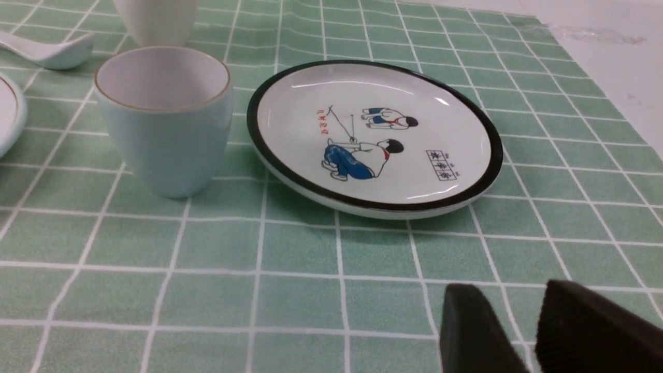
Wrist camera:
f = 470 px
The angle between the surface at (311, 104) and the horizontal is 11°.
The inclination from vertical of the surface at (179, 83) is 9°.
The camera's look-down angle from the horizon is 42°.
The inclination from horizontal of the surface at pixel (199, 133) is 84°.
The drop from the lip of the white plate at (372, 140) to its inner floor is 0.02 m.
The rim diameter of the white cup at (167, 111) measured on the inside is 0.07 m.
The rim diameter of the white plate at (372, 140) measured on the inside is 0.18 m.
